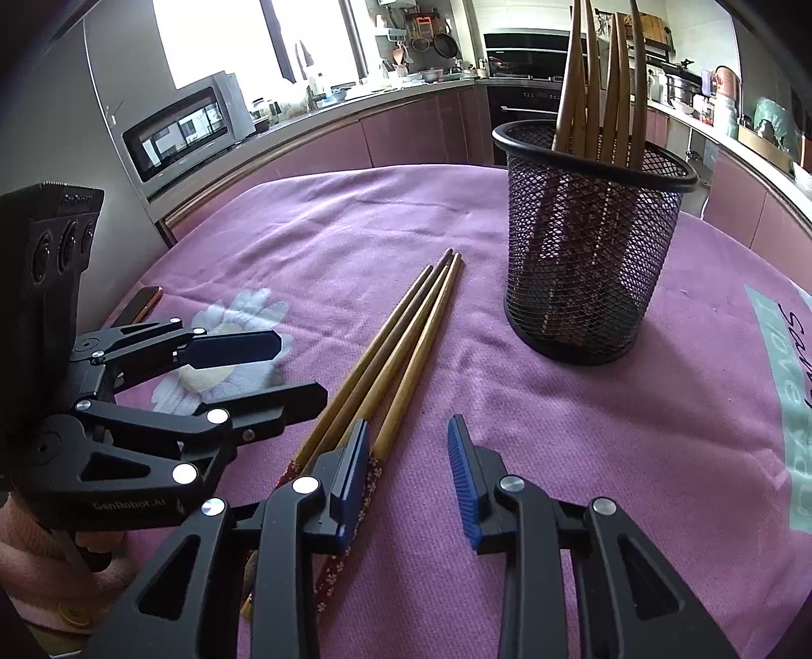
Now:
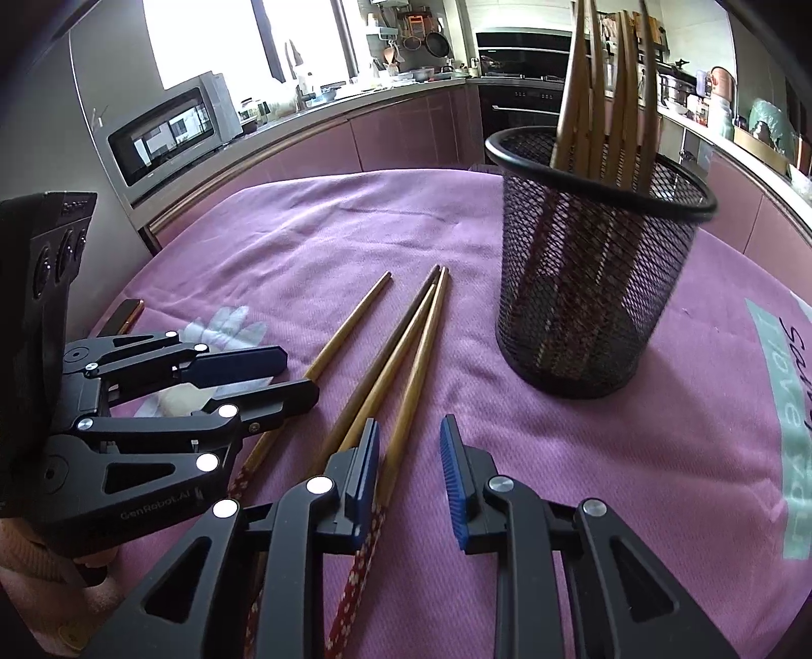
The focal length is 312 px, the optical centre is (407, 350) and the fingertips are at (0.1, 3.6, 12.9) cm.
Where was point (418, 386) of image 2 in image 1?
[424, 354]
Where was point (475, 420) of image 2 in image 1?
[487, 382]
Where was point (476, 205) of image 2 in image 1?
[487, 197]
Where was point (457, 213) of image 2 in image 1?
[468, 204]
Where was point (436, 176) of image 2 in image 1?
[447, 171]
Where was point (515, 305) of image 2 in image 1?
[520, 280]
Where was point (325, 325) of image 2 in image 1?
[345, 302]
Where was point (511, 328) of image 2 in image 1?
[518, 299]
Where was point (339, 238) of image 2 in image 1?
[357, 227]
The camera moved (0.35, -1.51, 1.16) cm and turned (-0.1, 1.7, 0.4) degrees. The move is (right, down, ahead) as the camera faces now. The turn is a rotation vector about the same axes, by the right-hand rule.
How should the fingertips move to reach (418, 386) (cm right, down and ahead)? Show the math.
In image 1: (424, 354)
Lens distortion: small
With the camera's turn undone = (424, 354) rotated by (0.1, -1.7, -0.4) degrees = (415, 353)
Parallax in y = 353 - 386 = -33 px
Pixels from centre = 353 - 350 = 3 px
Depth = (focal length * move down - pixels from centre * move ahead) / parallax = (312 * (-1.51) - 3 * 1.16) / (-33) = (-471.12 - 3.48) / (-33) = -474.6 / (-33) = 14.4 cm
Right of the camera = (x - centre x) * depth / focal length = (418 - 407) * 14.4 / 312 = 0.5 cm
Down from the camera = (y - centre y) * depth / focal length = (386 - 350) * 14.4 / 312 = 1.7 cm
Offset = (right, down, depth) - fingertips = (0.5, 1.7, 14.4) - (0.1, 3.6, 12.9) = (0.4, -1.9, 1.5) cm
Is that point where the fingertips would close? no
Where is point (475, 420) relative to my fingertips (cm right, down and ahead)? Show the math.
In image 1: (487, 382)
Lens distortion: small
With the camera's turn undone = (487, 382) rotated by (0.1, -1.7, -0.4) degrees = (477, 381)
Parallax in y = 381 - 420 = -39 px
Pixels from centre = 381 - 350 = 31 px
Depth = (focal length * move down - pixels from centre * move ahead) / parallax = (312 * (-1.51) - 31 * 1.16) / (-39) = (-471.12 - 35.96) / (-39) = -507.08 / (-39) = 13.0 cm
Right of the camera = (x - centre x) * depth / focal length = (475 - 407) * 13.0 / 312 = 2.8 cm
Down from the camera = (y - centre y) * depth / focal length = (420 - 350) * 13.0 / 312 = 2.9 cm
Offset = (right, down, depth) - fingertips = (2.8, 2.9, 13.0) - (0.1, 3.6, 12.9) = (2.7, -0.7, 0.1) cm
Is that point where the fingertips would close? maybe
